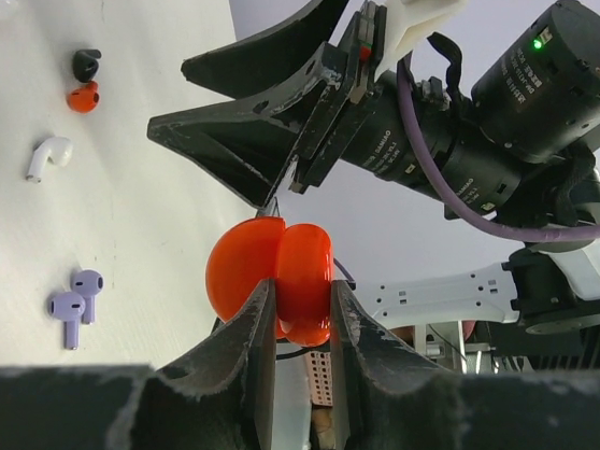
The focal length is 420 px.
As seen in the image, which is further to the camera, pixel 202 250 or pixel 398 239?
pixel 398 239

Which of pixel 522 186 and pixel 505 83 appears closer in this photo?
pixel 505 83

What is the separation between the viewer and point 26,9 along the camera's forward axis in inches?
8.68

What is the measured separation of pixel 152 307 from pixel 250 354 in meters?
0.267

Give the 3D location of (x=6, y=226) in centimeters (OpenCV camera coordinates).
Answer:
(-13.7, 0.1, 19.7)

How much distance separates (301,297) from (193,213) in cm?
30.4

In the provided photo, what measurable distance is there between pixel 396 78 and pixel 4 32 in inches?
7.71

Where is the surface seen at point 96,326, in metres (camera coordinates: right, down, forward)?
(-0.124, 0.062, 0.256)

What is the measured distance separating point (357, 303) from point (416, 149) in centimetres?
12.9

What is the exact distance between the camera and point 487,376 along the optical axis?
1.33 inches

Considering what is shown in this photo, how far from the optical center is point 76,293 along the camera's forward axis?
23.0cm

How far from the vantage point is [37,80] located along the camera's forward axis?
22.3 cm

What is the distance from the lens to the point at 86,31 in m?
0.269

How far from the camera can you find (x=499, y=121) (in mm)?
207

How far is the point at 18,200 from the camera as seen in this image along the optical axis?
20.5 centimetres

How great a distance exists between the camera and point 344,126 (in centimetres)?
20.8

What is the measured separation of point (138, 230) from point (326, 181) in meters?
0.525

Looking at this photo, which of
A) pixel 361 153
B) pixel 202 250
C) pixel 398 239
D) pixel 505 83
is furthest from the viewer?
pixel 398 239

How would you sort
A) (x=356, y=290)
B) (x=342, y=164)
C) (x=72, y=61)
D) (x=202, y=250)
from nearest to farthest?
(x=72, y=61)
(x=202, y=250)
(x=356, y=290)
(x=342, y=164)

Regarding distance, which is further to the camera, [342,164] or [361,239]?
[361,239]

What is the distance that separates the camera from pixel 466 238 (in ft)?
2.664

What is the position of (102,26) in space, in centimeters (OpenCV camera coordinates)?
(-13.4, -13.5, 28.8)

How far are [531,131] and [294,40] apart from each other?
0.458ft
